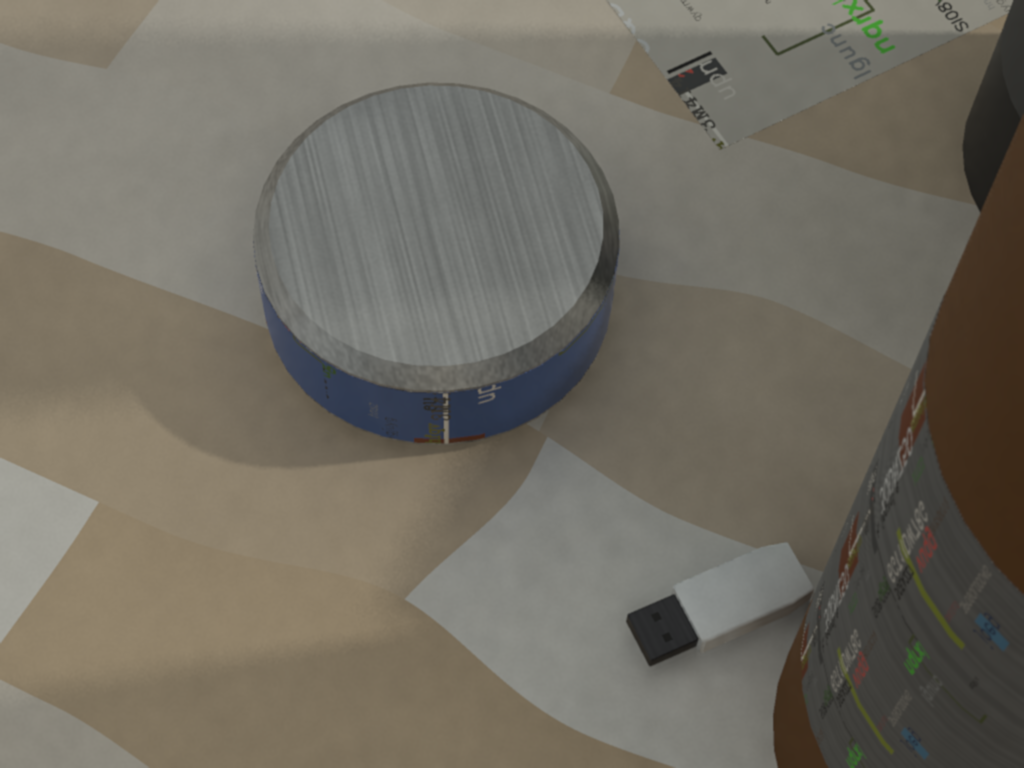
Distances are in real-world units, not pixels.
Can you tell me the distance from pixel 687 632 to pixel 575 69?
16.2cm

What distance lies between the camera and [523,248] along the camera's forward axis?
0.426m

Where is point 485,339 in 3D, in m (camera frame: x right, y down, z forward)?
(-0.006, -0.010, 0.414)

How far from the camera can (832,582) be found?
34.3 centimetres

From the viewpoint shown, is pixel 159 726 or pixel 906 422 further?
pixel 159 726

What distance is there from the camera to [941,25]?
0.503 meters

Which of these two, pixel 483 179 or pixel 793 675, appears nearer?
pixel 793 675

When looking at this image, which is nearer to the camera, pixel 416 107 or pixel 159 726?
pixel 159 726

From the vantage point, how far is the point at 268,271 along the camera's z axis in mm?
423

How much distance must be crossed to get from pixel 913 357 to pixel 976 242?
0.680ft

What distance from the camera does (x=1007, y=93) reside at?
44.4 centimetres

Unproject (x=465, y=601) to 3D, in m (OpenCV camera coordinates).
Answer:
(-0.011, 0.049, 0.422)

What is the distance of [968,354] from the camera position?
249 mm

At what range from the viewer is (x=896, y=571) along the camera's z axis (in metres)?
0.296

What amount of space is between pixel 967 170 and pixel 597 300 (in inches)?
4.64

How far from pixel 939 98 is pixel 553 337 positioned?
14.4 cm

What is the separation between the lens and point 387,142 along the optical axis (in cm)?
43.9

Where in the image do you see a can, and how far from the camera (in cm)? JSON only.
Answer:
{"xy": [437, 262], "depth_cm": 42.3}
